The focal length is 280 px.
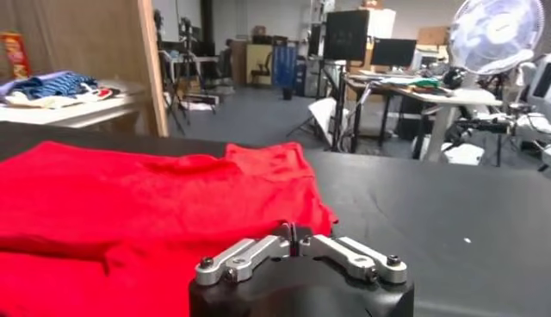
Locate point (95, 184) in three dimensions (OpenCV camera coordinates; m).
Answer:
(-0.241, 0.028, 0.374)

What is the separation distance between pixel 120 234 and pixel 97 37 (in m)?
1.452

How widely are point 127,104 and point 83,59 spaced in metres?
0.559

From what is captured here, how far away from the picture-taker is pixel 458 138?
1.712m

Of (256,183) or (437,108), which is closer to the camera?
(256,183)

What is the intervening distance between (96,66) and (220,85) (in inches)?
197.79

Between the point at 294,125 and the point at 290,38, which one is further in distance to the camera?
the point at 290,38

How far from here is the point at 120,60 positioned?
54.77 inches

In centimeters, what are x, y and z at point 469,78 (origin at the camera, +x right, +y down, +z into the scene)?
(94.5, -41.5, 137.8)

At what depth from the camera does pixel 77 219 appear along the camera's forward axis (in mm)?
305

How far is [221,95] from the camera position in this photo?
5.930 m

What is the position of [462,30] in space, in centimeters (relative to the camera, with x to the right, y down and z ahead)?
(82.9, -59.3, 125.3)

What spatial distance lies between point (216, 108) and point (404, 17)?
4790 mm

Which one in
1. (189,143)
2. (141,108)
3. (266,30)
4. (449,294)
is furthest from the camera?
(266,30)

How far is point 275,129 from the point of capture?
371.6cm

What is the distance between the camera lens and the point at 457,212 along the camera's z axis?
1.196 ft

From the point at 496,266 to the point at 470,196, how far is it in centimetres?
15.5

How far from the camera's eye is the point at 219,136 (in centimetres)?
336.7

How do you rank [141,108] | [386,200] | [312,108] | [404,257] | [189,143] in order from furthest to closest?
[312,108] > [141,108] > [189,143] > [386,200] > [404,257]

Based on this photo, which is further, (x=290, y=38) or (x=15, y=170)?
(x=290, y=38)

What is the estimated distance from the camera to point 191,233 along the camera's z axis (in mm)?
276

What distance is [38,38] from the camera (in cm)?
132.8

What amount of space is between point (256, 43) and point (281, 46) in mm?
626
